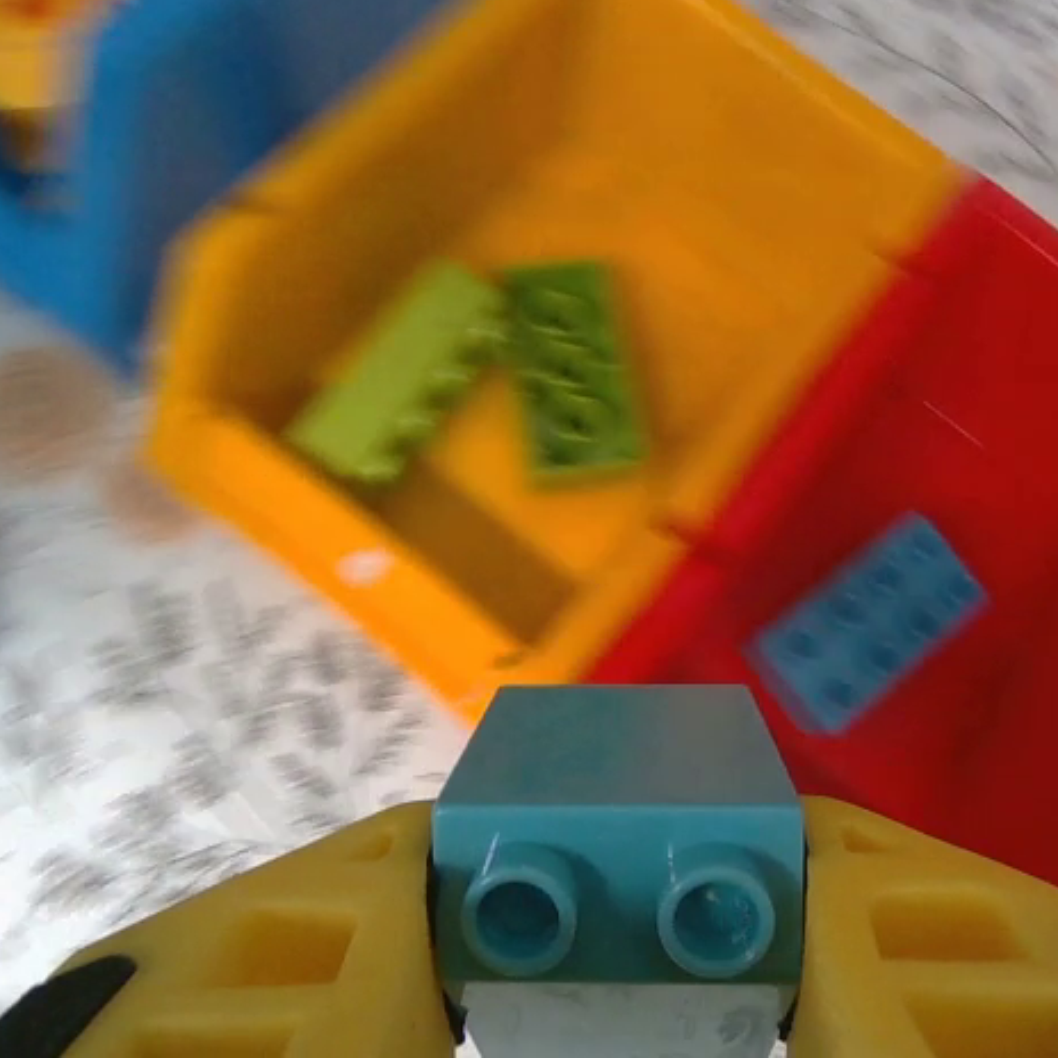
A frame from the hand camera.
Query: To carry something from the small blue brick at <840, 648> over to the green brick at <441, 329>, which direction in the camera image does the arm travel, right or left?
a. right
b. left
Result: b
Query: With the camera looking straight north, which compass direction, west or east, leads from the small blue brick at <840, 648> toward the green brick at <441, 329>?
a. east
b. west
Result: b
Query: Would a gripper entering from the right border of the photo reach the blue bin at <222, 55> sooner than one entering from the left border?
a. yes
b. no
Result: b
